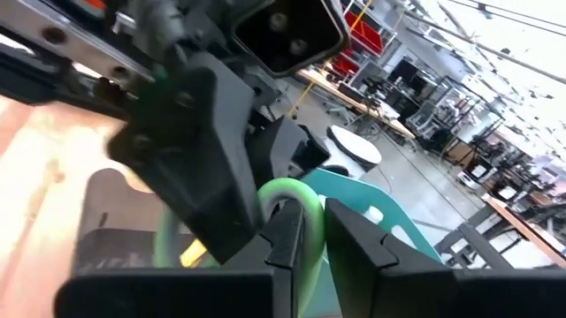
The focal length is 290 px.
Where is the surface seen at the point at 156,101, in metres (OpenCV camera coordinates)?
(-0.046, -0.021, 0.103)

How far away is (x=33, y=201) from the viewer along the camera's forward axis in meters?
0.288

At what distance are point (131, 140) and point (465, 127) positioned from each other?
591.6 centimetres

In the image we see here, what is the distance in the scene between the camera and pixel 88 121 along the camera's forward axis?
1.368ft

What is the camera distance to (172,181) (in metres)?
0.111

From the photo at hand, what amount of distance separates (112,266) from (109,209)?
0.057 meters

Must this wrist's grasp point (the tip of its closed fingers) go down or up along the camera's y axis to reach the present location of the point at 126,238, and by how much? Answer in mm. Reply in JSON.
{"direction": "down", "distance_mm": 67}

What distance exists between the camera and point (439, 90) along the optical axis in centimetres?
496.4

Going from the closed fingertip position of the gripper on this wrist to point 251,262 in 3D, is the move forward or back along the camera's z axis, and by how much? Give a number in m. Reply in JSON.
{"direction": "back", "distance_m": 0.049}

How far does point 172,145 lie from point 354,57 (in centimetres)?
493.7

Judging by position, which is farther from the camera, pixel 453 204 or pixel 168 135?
pixel 453 204

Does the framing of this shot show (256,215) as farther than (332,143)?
No

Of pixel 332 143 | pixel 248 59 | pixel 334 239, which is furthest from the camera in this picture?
pixel 332 143

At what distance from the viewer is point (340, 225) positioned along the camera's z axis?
0.082m

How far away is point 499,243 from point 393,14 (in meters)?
4.176

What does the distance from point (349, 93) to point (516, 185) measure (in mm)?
3733

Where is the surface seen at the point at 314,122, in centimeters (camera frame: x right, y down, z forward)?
(39.2, -49.6, 377.9)

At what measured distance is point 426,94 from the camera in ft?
16.396

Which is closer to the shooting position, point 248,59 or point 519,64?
point 248,59

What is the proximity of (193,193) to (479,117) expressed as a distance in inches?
233.21

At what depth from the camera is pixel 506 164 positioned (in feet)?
15.090

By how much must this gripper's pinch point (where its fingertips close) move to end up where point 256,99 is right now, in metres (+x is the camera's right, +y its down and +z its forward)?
(-0.026, -0.052, 0.048)

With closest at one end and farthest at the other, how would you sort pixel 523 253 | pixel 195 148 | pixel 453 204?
pixel 195 148
pixel 523 253
pixel 453 204

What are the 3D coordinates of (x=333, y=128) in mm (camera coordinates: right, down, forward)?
(357, -228, 2078)

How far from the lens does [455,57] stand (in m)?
4.930

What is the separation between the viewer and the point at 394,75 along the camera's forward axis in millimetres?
4874

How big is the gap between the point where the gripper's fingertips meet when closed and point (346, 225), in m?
0.031
